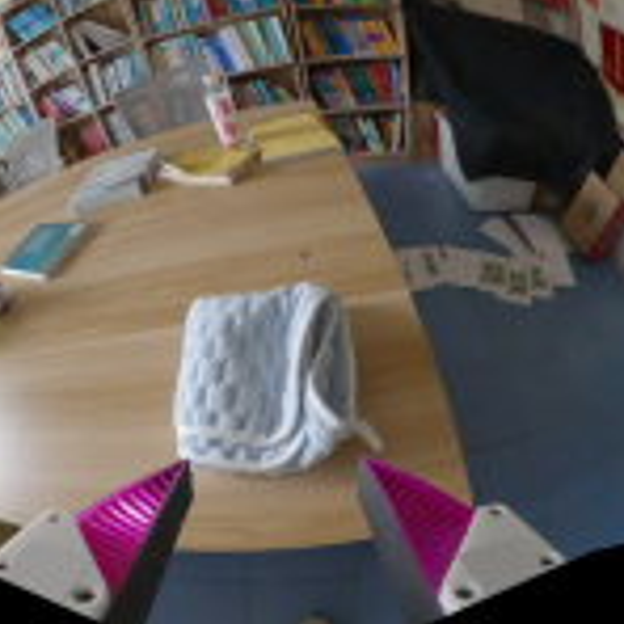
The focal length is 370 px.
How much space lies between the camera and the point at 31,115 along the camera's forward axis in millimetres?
1564

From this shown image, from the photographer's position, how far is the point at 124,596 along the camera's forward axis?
61 millimetres

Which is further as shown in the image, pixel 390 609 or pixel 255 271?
pixel 390 609

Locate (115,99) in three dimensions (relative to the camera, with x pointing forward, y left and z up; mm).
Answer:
(1236, 814, 945)

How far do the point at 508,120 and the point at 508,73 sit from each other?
0.326m

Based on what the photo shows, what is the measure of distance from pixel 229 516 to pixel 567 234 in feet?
6.795

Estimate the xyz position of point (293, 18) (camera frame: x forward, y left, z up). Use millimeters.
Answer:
(1484, 38, 1556)

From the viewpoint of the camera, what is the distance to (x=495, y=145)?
149.2cm

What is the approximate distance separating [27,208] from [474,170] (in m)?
1.938

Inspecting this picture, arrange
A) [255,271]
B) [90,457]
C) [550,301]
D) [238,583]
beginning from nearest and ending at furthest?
[90,457] < [255,271] < [238,583] < [550,301]

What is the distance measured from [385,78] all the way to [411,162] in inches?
23.30

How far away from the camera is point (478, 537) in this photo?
82 mm

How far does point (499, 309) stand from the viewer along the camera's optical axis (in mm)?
1384

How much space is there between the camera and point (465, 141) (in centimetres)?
157.5

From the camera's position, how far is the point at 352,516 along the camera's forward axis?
30.7 cm

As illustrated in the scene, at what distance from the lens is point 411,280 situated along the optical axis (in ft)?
5.030

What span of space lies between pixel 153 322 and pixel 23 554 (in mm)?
469

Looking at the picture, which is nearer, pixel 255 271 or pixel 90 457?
pixel 90 457

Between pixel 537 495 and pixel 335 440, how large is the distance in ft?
3.406

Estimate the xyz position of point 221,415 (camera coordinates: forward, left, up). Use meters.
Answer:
(0.328, 0.083, -0.096)

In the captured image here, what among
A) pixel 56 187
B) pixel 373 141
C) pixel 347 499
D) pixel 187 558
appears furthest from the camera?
pixel 373 141

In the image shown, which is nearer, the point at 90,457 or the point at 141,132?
the point at 90,457

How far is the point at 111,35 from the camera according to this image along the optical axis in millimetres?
1350
